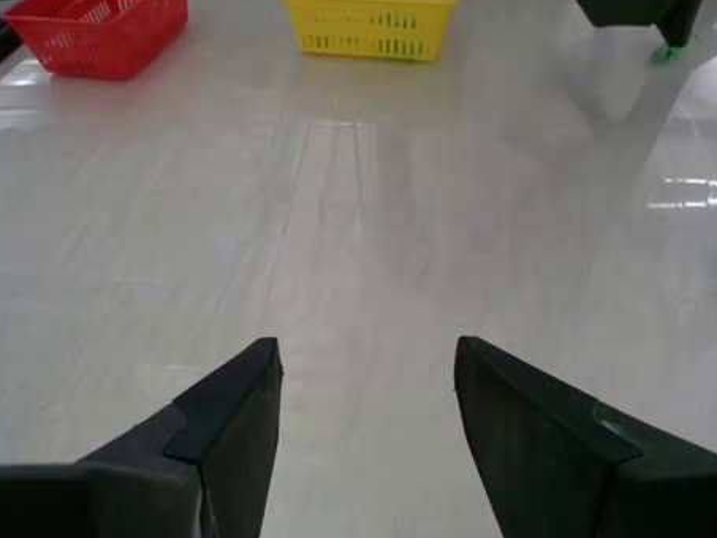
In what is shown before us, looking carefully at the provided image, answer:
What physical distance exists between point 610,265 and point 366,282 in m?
0.138

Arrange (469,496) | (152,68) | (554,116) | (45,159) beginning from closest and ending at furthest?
(469,496) → (45,159) → (554,116) → (152,68)

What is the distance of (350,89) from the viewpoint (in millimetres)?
432

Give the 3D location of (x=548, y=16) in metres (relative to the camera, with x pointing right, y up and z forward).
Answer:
(0.191, 0.256, 0.535)

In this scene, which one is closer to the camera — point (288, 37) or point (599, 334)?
point (599, 334)

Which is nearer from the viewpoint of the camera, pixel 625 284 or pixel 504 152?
pixel 625 284

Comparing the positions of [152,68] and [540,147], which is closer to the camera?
[540,147]

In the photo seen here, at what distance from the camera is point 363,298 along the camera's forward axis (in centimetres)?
27.6

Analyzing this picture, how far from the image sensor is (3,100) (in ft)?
1.371

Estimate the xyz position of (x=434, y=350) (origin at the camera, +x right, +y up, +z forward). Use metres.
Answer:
(0.037, -0.040, 0.255)

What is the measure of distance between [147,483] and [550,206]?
0.323 metres

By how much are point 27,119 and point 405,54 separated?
32.1cm

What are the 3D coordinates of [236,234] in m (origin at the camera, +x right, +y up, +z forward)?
(-0.075, 0.021, 0.308)

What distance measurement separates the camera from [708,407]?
23.8 centimetres

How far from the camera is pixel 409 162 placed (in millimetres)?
362

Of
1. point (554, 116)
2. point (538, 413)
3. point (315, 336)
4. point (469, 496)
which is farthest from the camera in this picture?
point (554, 116)

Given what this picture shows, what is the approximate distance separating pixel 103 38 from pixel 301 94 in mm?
170

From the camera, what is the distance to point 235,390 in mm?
79

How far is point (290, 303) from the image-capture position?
10.73 inches

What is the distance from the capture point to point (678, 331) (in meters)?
0.267

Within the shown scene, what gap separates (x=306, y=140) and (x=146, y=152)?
118 millimetres

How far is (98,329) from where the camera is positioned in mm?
255

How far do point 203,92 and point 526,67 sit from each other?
0.279m
